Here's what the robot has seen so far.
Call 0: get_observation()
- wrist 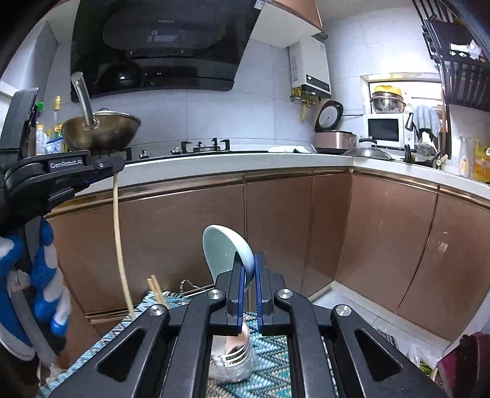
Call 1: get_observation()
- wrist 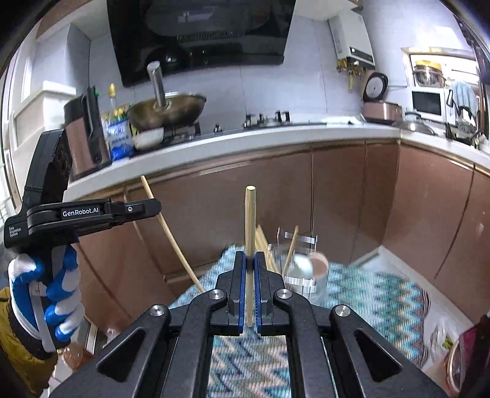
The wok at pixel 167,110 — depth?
20 in
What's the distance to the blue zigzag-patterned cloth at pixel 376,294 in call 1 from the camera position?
13 in
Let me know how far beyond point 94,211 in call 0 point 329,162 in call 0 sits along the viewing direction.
14 in
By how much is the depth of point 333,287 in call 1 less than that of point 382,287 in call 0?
13 in
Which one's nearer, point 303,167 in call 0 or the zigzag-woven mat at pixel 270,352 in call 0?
The zigzag-woven mat at pixel 270,352 in call 0
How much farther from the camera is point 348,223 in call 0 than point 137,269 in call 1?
14 in
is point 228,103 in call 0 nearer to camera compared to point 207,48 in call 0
No
